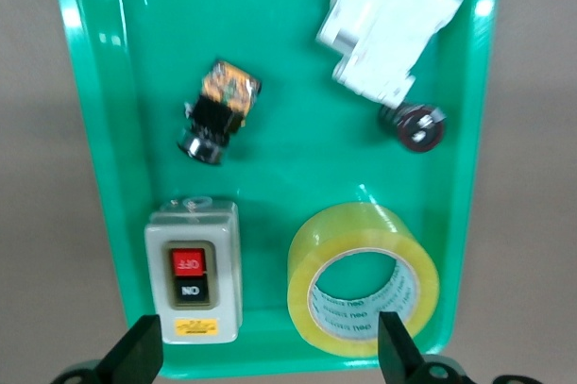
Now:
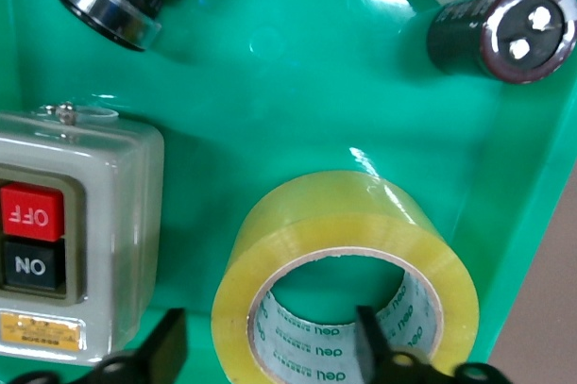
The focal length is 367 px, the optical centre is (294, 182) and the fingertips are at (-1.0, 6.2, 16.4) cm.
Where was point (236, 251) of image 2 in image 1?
[292, 264]
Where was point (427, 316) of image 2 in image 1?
[410, 279]
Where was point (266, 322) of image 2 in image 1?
[317, 302]
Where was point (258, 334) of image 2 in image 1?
[314, 309]
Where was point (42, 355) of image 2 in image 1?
[197, 340]
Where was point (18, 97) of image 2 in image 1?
[152, 200]
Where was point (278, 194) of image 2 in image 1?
[309, 225]
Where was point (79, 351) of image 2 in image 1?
[218, 334]
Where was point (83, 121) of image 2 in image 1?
[199, 208]
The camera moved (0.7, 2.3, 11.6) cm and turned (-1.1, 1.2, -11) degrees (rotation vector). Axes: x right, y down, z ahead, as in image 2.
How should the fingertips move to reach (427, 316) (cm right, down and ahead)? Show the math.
Match in image 1: (410, 279)
Lens distortion: small
Corrected for the turn = (410, 279) rotated by (1.1, -1.2, 11) degrees = (381, 290)
Shift in x = 381 − 427 = -46 px
Pixels from centre = 381 − 294 = 87 px
Depth = (focal length × move right − pixels from centre × move ahead) / shift = (367 × 0.7 − 87 × 11.6) / (-46) = (256.9 − 1009.2) / (-46) = -752.3 / (-46) = 16.4 cm
Right of the camera = (x − centre x) × depth / focal length = (427 − 294) × 16.4 / 367 = 5.9 cm
Down from the camera = (y − centre y) × depth / focal length = (316 − 182) × 16.4 / 367 = 6.0 cm
From the fingertips = (right, down, depth) − fingertips = (5.9, 6.0, 16.4) − (-1.0, 6.2, 16.4) = (6.9, -0.2, 0.0) cm
Would the fingertips close on that exact spot? no
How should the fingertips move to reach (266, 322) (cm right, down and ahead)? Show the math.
Match in image 1: (317, 302)
Lens distortion: small
Corrected for the turn = (317, 302) rotated by (1.1, -1.2, 11) degrees = (287, 296)
Shift in y = 296 − 322 = -26 px
Pixels from centre = 296 − 182 = 114 px
Depth = (focal length × move down − pixels from centre × move ahead) / shift = (367 × 2.3 − 114 × 11.6) / (-26) = (844.1 − 1322.4) / (-26) = -478.3 / (-26) = 18.4 cm
Right of the camera = (x − centre x) × depth / focal length = (266 − 294) × 18.4 / 367 = -1.4 cm
Down from the camera = (y − centre y) × depth / focal length = (322 − 182) × 18.4 / 367 = 7.0 cm
From the fingertips = (right, down, depth) − fingertips = (-1.4, 7.0, 18.4) − (-1.0, 6.2, 16.4) = (-0.4, 0.8, 2.0) cm
Would the fingertips close on that exact spot? no
